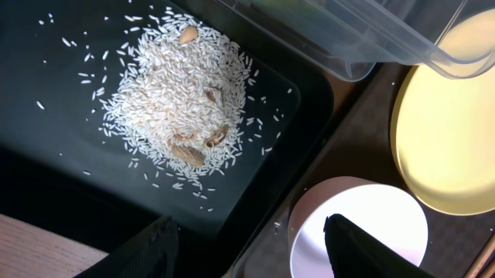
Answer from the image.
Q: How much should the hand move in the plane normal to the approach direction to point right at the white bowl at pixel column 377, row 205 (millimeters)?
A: Move 117 millimeters right and 83 millimeters down.
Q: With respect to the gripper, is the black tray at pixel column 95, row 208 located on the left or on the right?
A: Easy: left.
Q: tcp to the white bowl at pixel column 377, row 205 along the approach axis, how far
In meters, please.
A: I'd say 0.108 meters.
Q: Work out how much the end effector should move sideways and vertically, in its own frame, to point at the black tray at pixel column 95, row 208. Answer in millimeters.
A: You'd move 125 millimeters left and 67 millimeters down.
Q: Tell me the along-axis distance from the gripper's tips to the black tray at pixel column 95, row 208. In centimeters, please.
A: Around 8.6 centimeters forward.
